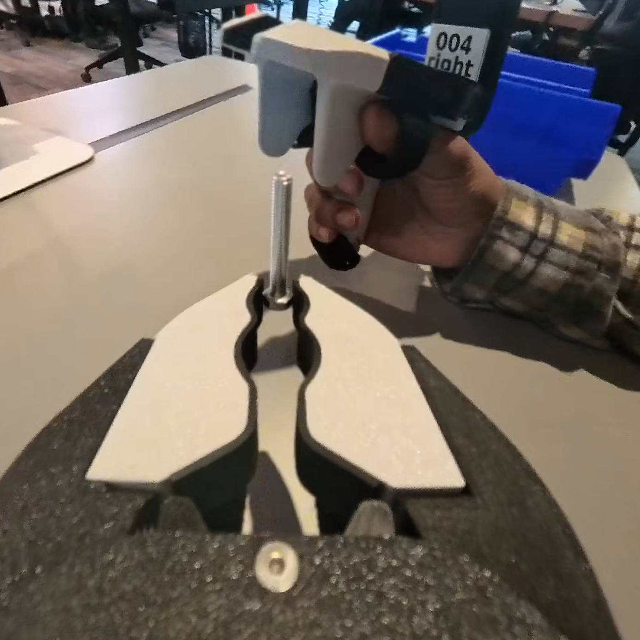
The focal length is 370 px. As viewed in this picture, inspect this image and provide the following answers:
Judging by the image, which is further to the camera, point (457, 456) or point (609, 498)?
point (609, 498)

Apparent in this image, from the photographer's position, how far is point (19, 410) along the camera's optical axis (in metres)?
0.177

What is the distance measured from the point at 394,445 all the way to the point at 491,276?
8.02 inches

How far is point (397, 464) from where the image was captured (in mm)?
70

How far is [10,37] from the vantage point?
306.1 cm

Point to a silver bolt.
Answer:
[280, 230]

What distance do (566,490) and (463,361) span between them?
8.4cm

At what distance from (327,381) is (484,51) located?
230 mm

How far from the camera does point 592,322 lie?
26.1cm

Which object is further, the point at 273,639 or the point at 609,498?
the point at 609,498

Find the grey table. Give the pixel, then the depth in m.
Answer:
(77, 321), 0.220 m

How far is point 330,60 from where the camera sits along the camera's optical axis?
0.477ft

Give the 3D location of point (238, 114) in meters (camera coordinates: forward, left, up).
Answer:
(0.517, 0.120, 0.296)

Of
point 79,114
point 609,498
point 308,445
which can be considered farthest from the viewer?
point 79,114

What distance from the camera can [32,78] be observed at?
8.123 feet

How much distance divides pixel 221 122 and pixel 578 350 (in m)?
0.472

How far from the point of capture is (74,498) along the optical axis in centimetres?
5.7

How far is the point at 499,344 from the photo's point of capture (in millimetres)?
276

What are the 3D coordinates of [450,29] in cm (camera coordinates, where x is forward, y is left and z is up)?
(22.2, -7.4, 17.0)
